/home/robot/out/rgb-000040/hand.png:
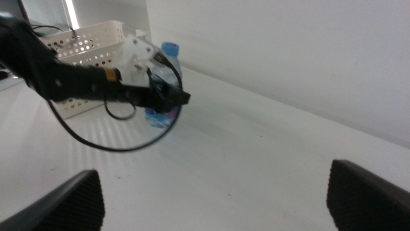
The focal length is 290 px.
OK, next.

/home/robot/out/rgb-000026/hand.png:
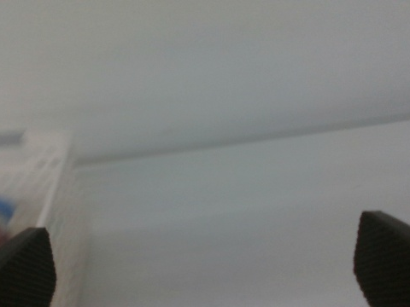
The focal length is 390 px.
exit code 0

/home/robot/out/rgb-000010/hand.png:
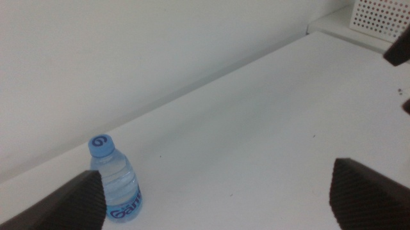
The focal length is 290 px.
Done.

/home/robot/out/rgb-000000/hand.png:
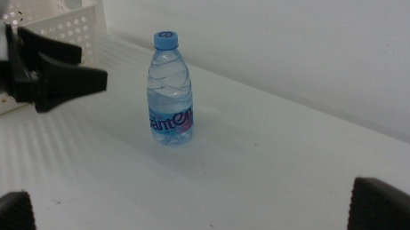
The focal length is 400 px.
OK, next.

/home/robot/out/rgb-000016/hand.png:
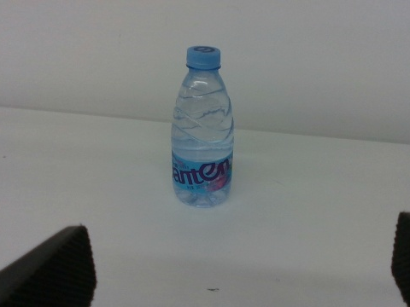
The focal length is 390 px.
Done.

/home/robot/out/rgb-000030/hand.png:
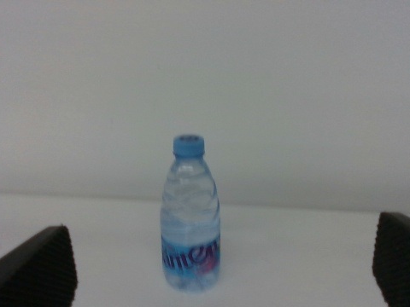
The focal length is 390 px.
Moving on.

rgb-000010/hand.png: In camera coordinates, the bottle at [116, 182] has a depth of 16.2 in.
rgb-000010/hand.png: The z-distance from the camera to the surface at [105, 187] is 16.0 in.
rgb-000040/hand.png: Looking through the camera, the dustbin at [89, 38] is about 31.6 in away.
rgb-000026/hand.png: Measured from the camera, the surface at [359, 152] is 22.6 in away.
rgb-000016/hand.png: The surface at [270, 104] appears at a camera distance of 24.1 in.
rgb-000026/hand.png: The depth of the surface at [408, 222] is 18.1 in.
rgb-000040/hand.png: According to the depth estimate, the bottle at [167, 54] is 19.6 in from the camera.
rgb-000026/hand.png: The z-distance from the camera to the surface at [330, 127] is 26.4 in.
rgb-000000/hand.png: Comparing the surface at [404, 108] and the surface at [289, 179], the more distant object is the surface at [404, 108].
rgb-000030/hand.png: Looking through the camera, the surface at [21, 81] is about 23.9 in away.
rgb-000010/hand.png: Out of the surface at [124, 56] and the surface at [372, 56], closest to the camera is the surface at [124, 56].
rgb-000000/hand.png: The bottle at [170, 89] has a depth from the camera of 21.3 in.
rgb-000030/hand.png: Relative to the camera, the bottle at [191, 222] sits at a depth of 14.9 in.
